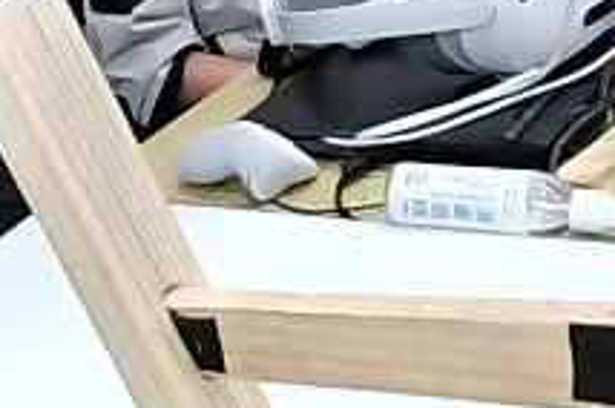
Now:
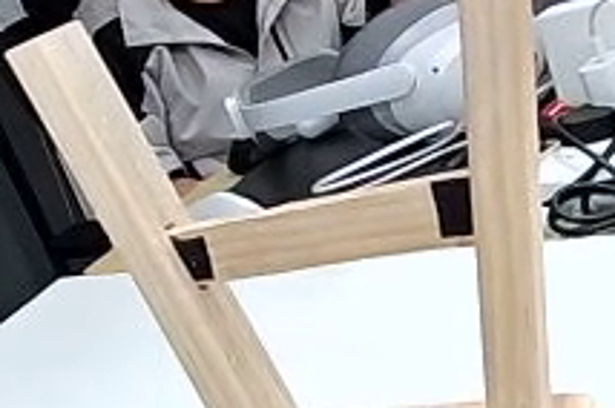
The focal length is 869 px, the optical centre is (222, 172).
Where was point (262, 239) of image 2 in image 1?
[301, 341]
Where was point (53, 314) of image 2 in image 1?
[47, 241]
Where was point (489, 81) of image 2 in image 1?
out of view
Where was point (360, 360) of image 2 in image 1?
hidden
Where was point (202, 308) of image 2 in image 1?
out of view
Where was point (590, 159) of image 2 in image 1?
out of view
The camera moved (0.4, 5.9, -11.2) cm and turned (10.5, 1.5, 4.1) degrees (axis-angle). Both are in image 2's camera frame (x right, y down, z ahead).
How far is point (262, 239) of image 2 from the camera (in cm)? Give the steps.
Match in image 1: (301, 341)
Lens distortion: small
Without the rotation = (301, 341) rotated by (-10.5, -1.5, -4.1) degrees = (300, 508)
Disparity in y = 508 − 239 = 269 px
Pixels from centre = 508 − 172 = 336 px
Depth = (focal length × move down − pixels from centre × move ahead) ÷ disparity = (869 × 5.9 − 336 × (-11.2)) ÷ 269 = (5127.1 − (-3763.2)) ÷ 269 = 8890.3 ÷ 269 = 33.0 cm
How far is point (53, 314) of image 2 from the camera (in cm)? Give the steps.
Match in image 1: (47, 241)
Lens distortion: small
Without the rotation = (47, 241) rotated by (-10.5, -1.5, -4.1) degrees = (28, 420)
Disparity in y = 420 − 314 = 106 px
Pixels from centre = 420 − 172 = 248 px
Depth = (focal length × move down − pixels from centre × move ahead) ÷ disparity = (869 × 5.9 − 248 × (-11.2)) ÷ 106 = (5127.1 − (-2777.6)) ÷ 106 = 7904.7 ÷ 106 = 74.6 cm
